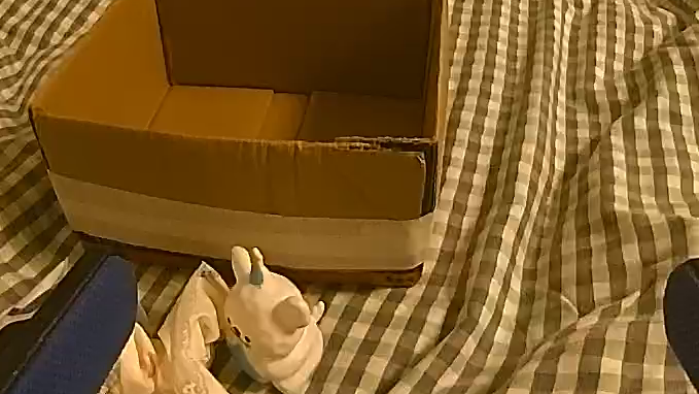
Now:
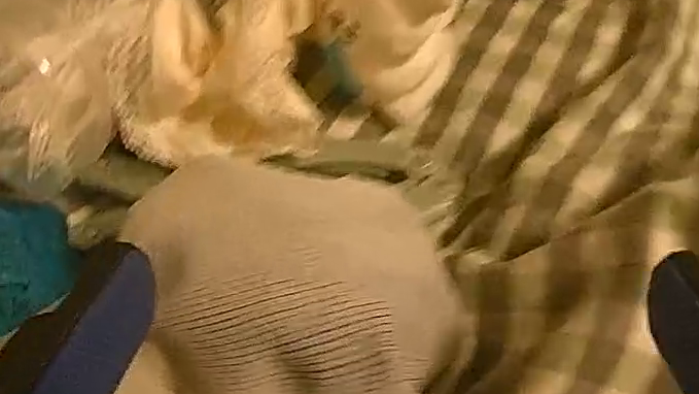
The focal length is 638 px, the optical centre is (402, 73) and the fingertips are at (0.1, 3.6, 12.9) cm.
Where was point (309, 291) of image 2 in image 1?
out of view
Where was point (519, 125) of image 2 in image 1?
[370, 389]
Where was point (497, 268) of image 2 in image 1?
out of view
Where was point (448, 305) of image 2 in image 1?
out of view
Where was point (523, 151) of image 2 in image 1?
out of view
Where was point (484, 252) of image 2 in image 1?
out of view
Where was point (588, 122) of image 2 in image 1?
[414, 385]
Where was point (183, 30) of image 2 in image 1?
[137, 348]
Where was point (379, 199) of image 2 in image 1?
out of view
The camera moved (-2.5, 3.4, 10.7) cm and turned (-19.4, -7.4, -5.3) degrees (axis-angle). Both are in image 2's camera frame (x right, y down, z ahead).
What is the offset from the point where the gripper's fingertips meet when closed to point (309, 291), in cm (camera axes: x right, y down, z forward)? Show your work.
Same point in image 1: out of view, so can't triangulate
Estimated depth ≈ 11.7 cm
Right of the camera ≈ -1.8 cm
Down from the camera ≈ 4.2 cm
From the fingertips = (right, down, depth) - fingertips = (-1.8, 4.2, 11.7) - (0.1, 3.6, 12.9) = (-1.9, 0.6, -1.2) cm
Between the fingers? yes
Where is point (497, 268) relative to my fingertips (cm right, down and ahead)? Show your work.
Same point in image 1: out of view, so can't triangulate
Estimated depth ≈ 15.8 cm
Right of the camera ≈ 2.5 cm
Down from the camera ≈ 5.0 cm
From the fingertips = (right, down, depth) - fingertips = (2.5, 5.0, 15.8) - (0.1, 3.6, 12.9) = (2.4, 1.4, 2.9) cm
Between the fingers? no
